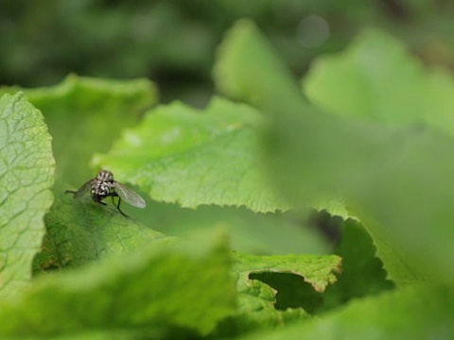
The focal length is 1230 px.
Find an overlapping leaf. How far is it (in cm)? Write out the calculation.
Position in the image: (196, 157)
Endpoints: (97, 155), (260, 164)
Apparent span = sqrt((260 - 97)**2 + (164 - 155)**2) = 163 px
Actual span ~ 2.9 cm
Distance = focal length * actual span / apparent span = 1230 * 2.9 / 163 = 21.9 cm
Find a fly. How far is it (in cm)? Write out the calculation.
Position in the image: (109, 191)
Endpoints: (65, 190), (144, 200)
Apparent span = sqrt((144 - 65)**2 + (200 - 190)**2) = 80 px
Actual span ~ 1.3 cm
Distance = focal length * actual span / apparent span = 1230 * 1.3 / 80 = 20.0 cm
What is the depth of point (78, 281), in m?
0.139
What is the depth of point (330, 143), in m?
0.142
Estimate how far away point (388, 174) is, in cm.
13.7
